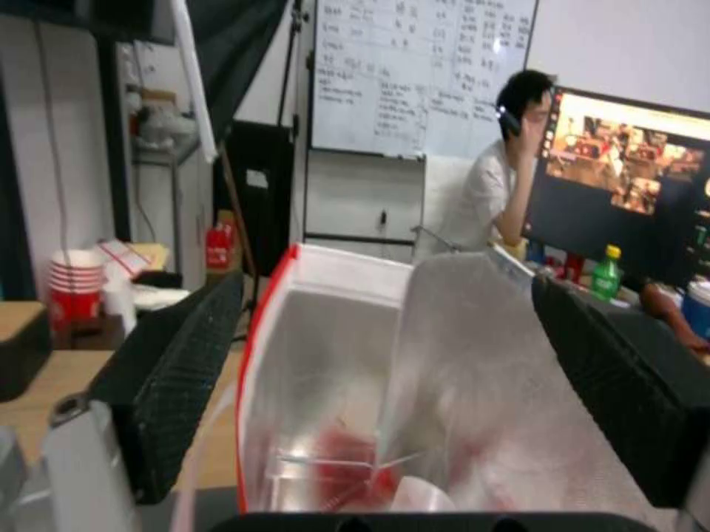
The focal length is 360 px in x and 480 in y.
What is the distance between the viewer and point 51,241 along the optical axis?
87.5cm

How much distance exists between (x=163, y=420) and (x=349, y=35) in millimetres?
2406

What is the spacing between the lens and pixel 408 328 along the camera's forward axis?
34.1cm

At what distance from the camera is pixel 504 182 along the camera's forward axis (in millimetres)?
1510

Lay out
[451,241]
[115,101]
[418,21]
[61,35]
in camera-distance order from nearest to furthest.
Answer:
[61,35], [115,101], [451,241], [418,21]

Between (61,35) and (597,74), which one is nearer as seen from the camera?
(61,35)

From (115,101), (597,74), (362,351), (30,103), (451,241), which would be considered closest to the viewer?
(362,351)

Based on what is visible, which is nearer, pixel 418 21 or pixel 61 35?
pixel 61 35

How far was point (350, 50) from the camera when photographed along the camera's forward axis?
2.240m

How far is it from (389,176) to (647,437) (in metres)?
2.692

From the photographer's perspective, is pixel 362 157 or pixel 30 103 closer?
pixel 30 103

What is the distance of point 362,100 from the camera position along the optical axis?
2.335 meters

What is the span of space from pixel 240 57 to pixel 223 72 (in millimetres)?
62

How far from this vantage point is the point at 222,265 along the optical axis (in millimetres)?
2365

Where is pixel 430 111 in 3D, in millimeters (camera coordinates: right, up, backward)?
(501, 785, -2414)

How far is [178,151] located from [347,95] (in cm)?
111.7

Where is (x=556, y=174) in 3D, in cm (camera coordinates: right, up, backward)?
(62.8, 21.9, -112.3)

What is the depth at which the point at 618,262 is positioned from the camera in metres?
1.084

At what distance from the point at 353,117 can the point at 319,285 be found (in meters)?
2.174

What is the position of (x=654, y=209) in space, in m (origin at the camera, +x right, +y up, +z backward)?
(0.850, 0.125, -1.020)

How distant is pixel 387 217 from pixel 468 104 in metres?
0.834

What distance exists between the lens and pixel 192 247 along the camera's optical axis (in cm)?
203.8

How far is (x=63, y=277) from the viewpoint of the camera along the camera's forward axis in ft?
2.948
